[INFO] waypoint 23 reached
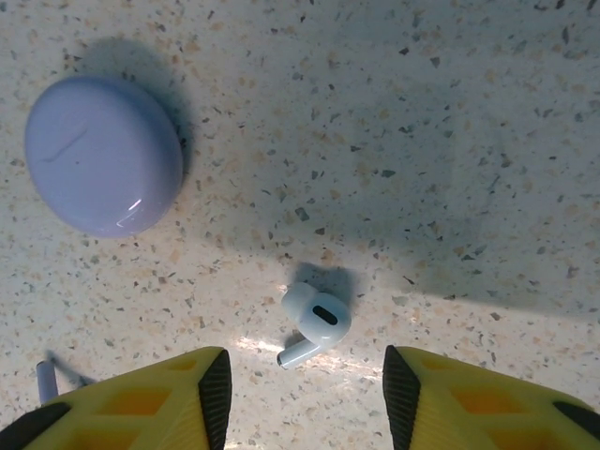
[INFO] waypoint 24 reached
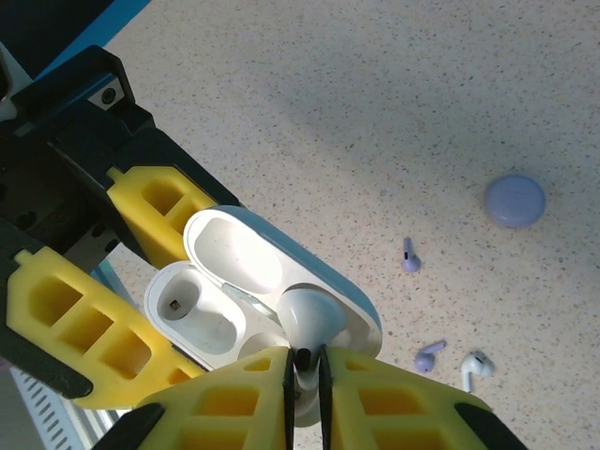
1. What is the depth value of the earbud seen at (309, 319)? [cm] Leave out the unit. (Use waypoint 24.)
9
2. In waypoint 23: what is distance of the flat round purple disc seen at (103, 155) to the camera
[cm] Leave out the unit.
10
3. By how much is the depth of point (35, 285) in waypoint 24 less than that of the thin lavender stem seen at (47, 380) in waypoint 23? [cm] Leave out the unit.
6
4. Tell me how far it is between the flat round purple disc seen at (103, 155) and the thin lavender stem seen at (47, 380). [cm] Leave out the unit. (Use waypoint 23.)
11
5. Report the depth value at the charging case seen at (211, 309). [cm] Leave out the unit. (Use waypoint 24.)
11
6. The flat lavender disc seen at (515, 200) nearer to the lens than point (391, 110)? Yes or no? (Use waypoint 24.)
yes
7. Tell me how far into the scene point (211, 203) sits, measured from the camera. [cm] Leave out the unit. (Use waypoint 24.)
11
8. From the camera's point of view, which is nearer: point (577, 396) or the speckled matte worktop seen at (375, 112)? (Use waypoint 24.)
point (577, 396)
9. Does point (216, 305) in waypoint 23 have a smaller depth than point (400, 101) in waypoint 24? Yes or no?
yes
